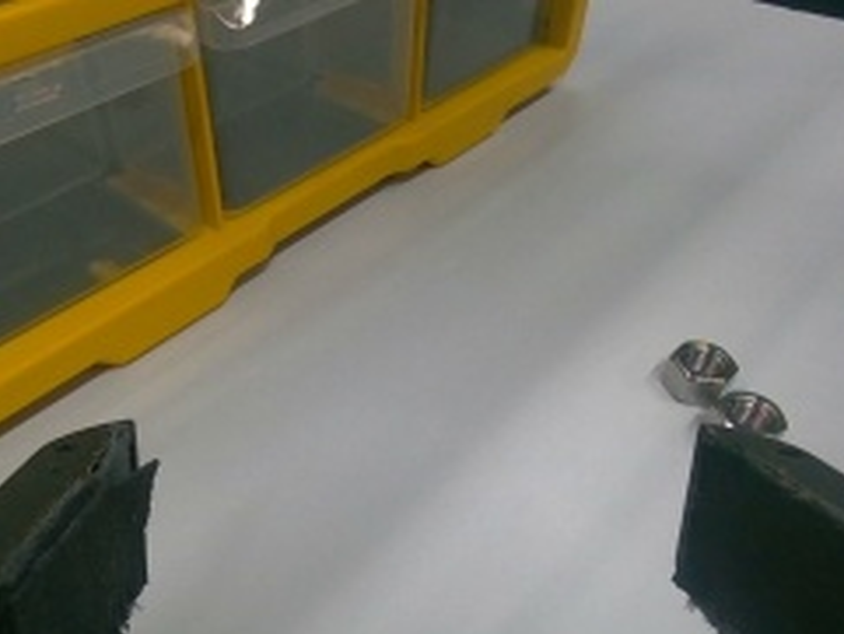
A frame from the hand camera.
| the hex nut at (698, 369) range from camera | 26.5 cm |
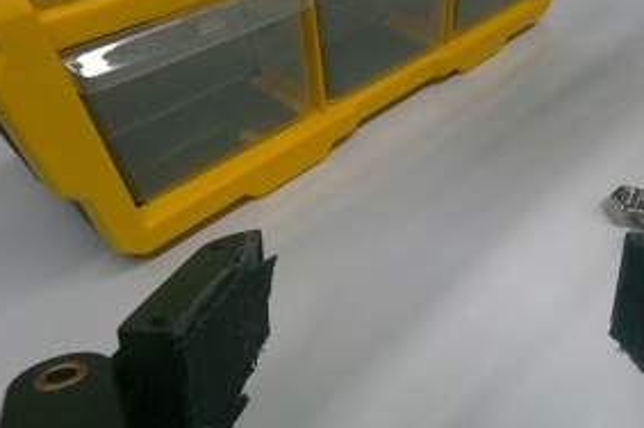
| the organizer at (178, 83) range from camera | 22.2 cm |
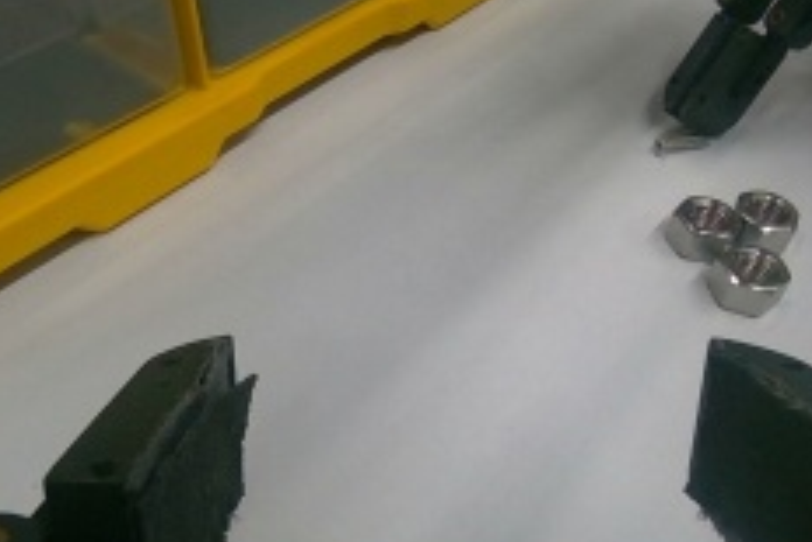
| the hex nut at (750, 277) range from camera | 24.3 cm |
